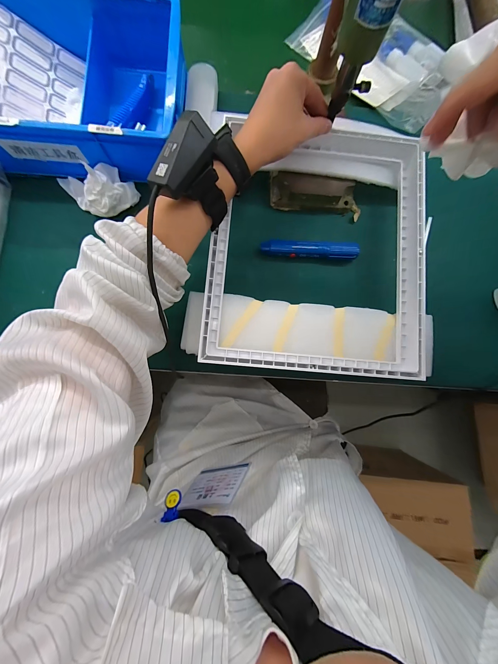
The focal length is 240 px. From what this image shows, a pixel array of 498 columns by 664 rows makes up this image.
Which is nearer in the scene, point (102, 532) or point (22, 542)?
point (22, 542)

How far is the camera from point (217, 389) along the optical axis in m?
0.535

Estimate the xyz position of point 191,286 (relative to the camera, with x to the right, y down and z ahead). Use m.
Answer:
(-0.078, -0.061, 0.330)

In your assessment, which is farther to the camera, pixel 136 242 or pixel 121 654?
pixel 136 242

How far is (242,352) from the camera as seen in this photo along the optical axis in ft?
1.016

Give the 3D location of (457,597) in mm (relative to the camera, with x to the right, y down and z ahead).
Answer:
(163, 207, 191)

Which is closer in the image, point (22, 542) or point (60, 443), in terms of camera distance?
point (22, 542)

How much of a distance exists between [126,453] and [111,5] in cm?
55.6

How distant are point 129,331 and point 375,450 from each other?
1.125 metres

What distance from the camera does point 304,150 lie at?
0.343m

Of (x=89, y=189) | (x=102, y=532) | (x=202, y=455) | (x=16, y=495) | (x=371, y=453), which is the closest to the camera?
(x=16, y=495)

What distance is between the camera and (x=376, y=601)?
0.565 ft

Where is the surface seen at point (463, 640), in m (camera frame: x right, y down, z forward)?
(0.143, 0.205, 0.163)

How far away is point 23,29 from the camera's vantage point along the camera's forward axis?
326mm

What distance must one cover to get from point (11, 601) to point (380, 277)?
43.6 centimetres

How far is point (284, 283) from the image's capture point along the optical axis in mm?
370

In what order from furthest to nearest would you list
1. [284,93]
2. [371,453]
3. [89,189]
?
1. [371,453]
2. [89,189]
3. [284,93]

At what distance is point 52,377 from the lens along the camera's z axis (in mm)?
188

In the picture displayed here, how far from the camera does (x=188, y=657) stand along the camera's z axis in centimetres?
12.7

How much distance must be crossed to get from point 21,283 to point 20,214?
10.1 cm

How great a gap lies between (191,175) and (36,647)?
1.023 feet

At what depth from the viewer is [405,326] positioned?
0.321m

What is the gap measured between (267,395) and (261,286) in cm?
27.2
